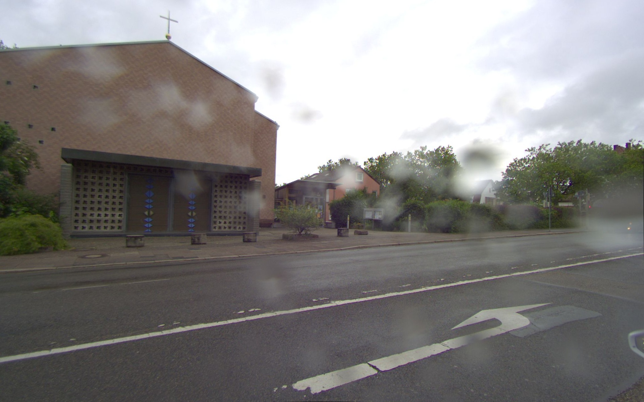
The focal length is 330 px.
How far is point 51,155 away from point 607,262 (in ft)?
82.6

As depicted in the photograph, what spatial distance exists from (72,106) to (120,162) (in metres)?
5.39

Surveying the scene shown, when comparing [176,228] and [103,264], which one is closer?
[103,264]

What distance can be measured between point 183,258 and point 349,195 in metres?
20.8

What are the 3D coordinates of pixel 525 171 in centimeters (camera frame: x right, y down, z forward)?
(3036, -465, 4987)

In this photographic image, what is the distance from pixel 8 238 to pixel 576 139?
63.1 m

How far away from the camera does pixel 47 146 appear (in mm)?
18395

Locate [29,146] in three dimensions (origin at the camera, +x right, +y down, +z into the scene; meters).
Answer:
(-16.06, -3.00, 17.99)

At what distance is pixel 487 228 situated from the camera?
2296 centimetres

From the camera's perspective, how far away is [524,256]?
9849 millimetres

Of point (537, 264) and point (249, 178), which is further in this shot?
point (249, 178)

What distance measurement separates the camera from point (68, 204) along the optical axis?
49.7ft

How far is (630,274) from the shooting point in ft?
23.6

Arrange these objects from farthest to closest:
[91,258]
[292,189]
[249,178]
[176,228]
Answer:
1. [292,189]
2. [249,178]
3. [176,228]
4. [91,258]

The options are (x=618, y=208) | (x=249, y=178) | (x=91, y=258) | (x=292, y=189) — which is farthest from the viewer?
(x=618, y=208)

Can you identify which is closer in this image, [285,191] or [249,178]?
[249,178]

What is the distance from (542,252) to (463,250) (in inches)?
93.2

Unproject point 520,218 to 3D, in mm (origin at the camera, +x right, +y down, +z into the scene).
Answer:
(15391, 1121, 25879)

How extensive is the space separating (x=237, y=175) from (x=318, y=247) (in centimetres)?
973

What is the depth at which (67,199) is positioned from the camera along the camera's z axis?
1519cm

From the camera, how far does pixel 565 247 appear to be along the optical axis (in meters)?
12.1

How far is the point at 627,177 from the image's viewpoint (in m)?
48.5

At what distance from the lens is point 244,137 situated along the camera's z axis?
24593 mm
